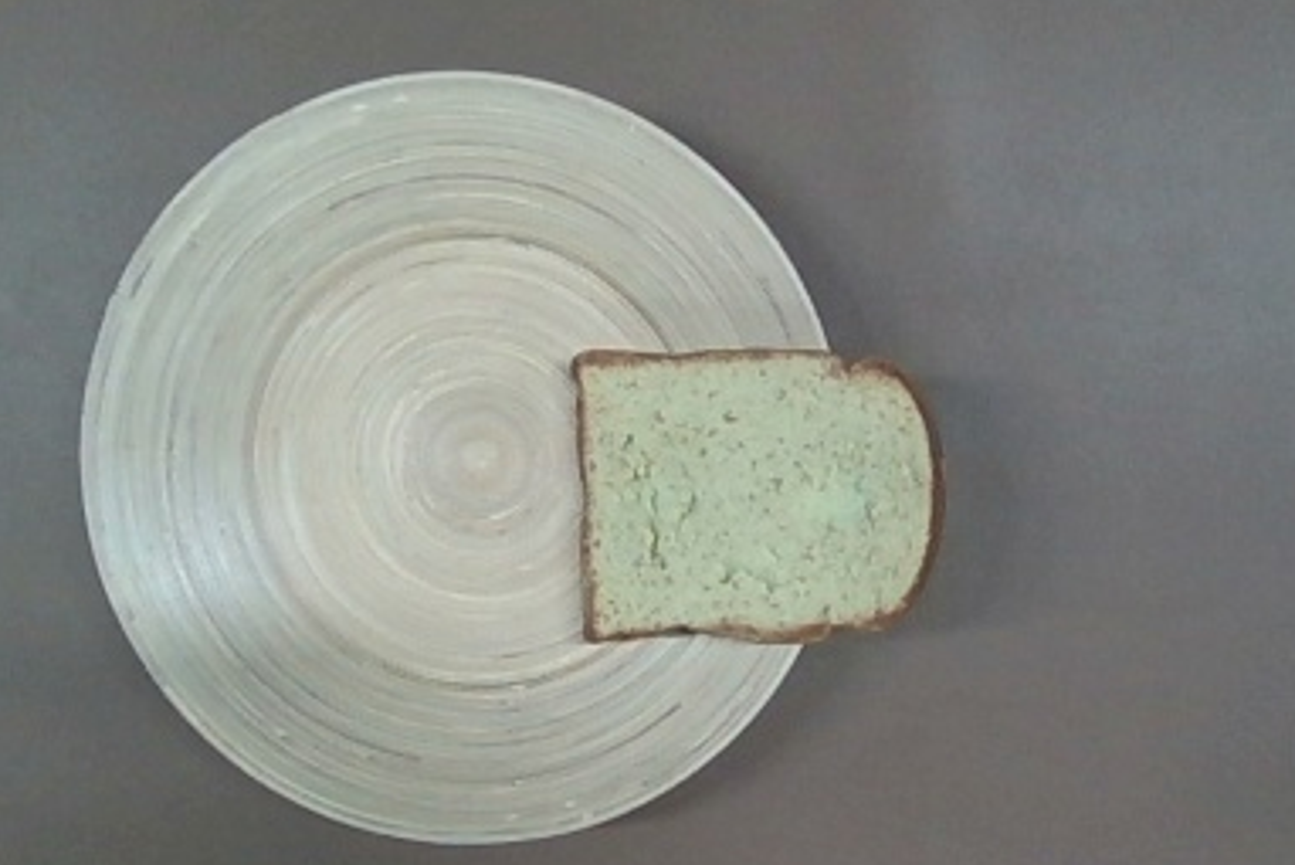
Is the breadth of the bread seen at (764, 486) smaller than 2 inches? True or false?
False.
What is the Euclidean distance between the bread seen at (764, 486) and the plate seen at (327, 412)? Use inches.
7.4
